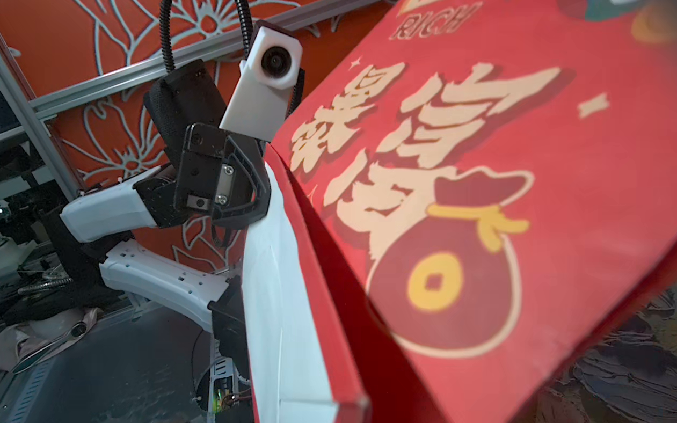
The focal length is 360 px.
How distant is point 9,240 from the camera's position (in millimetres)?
1054

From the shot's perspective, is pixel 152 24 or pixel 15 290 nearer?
pixel 152 24

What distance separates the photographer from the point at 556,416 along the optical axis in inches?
15.31

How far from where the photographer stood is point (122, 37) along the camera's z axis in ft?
1.942

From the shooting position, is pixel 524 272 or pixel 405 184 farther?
pixel 405 184

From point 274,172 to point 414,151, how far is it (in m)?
0.126

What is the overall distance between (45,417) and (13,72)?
1.777 feet

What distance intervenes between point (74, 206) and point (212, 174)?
1.004 feet

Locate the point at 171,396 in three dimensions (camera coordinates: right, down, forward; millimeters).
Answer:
(-268, 276, 538)

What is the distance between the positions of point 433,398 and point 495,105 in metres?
0.065

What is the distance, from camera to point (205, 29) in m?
0.629

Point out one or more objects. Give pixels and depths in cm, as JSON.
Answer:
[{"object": "paper bag", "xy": [521, 164], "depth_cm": 7.6}]

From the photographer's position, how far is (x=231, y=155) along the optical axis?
0.838 ft

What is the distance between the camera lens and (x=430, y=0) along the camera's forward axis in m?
0.164

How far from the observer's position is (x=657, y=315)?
29.6 centimetres

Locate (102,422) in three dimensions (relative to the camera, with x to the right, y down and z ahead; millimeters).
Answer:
(-375, 312, 521)

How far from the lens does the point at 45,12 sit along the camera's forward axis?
1.788 feet

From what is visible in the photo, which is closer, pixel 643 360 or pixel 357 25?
pixel 643 360
